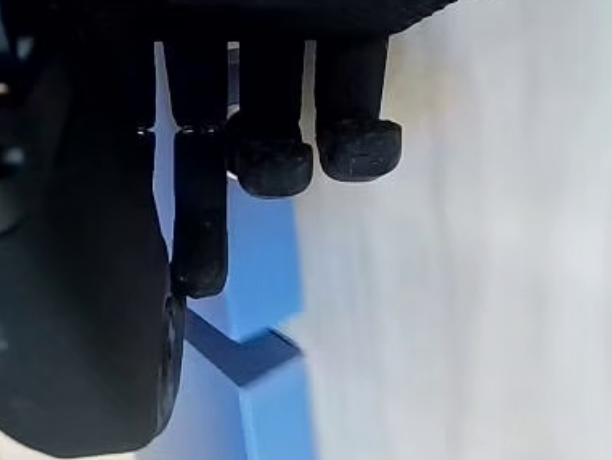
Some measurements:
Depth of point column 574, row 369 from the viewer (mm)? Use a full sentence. The distance between the lens and point column 574, row 369 is 136 millimeters.
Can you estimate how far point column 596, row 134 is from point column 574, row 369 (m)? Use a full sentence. The distance of point column 574, row 369 from point column 596, row 134 is about 0.061 meters.
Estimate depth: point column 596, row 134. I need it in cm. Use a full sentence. Measured from the camera, point column 596, row 134 is 11.2 centimeters away.
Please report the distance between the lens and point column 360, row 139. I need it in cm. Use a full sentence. From where the picture was taken, point column 360, row 139 is about 10.8 centimeters away.
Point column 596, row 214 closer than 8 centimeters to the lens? Nope.
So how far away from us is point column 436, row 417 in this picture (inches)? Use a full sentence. Point column 436, row 417 is at a depth of 7.1 inches.
